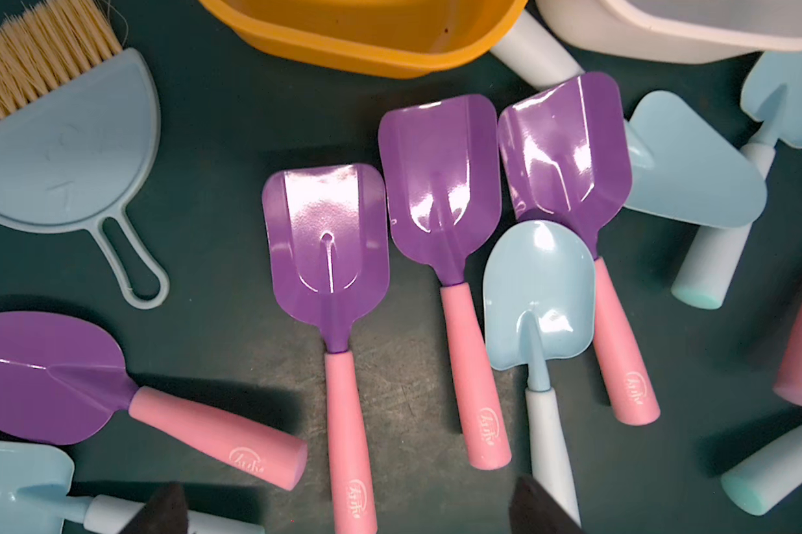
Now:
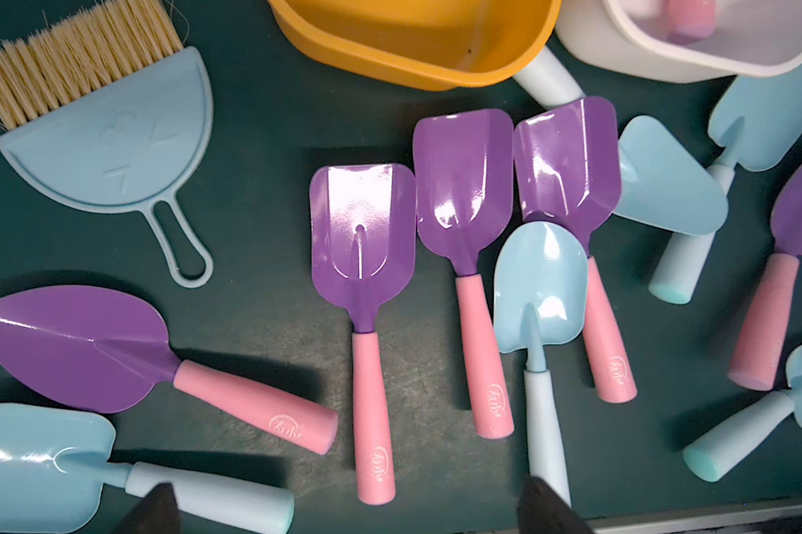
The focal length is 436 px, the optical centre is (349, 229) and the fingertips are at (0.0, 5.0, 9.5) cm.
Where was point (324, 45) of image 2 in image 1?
[269, 38]
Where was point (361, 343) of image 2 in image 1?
[334, 364]
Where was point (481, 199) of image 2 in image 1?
[466, 198]
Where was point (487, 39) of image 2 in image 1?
[464, 16]
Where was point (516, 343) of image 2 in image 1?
[514, 359]
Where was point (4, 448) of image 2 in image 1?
out of view
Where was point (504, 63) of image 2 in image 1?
[475, 39]
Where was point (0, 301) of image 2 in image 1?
out of view
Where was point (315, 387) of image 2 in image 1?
[287, 411]
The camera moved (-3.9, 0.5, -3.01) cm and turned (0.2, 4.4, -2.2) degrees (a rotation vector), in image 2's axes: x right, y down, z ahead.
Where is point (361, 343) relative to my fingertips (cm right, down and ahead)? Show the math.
Same point in image 1: (334, 364)
Lens distortion: small
With the camera's turn undone = (334, 364) rotated by (-0.2, -4.4, 2.2) degrees = (295, 365)
Shift in x = 295 - 361 = -66 px
Pixels from centre = 295 - 349 = -54 px
Depth = (focal length * move right - pixels from centre * move ahead) / shift = (436 * (-3.9) - (-54) * (-3.01)) / (-66) = (-1700.4 - 162.54) / (-66) = -1862.94 / (-66) = 28.2 cm
Right of the camera ~ 0.8 cm
Down from the camera ~ 6.9 cm
From the fingertips = (right, down, depth) - fingertips = (0.8, 6.9, 28.2) - (0.0, 5.0, 9.5) = (0.8, 1.9, 18.7) cm
Between the fingers? no
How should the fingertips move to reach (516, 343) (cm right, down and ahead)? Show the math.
Same point in image 1: (514, 359)
Lens distortion: small
With the camera's turn undone = (514, 359) rotated by (-0.2, -4.4, 2.2) degrees = (472, 363)
Shift in x = 472 - 516 = -44 px
Pixels from centre = 472 - 349 = 123 px
Depth = (focal length * move right - pixels from centre * move ahead) / shift = (436 * (-3.9) - 123 * (-3.01)) / (-44) = (-1700.4 - (-370.23)) / (-44) = -1330.17 / (-44) = 30.2 cm
Right of the camera ~ 11.5 cm
Down from the camera ~ 7.4 cm
From the fingertips = (right, down, depth) - fingertips = (11.5, 7.4, 30.2) - (0.0, 5.0, 9.5) = (11.5, 2.4, 20.7) cm
Between the fingers? no
